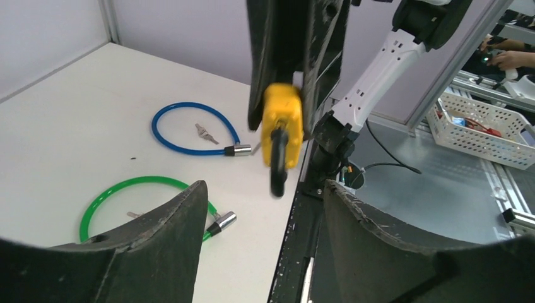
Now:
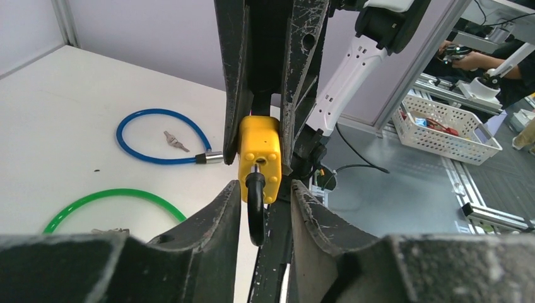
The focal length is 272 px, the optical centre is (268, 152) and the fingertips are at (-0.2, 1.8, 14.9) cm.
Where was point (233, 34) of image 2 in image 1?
[260, 7]
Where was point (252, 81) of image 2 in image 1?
[276, 57]
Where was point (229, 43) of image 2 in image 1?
[256, 16]
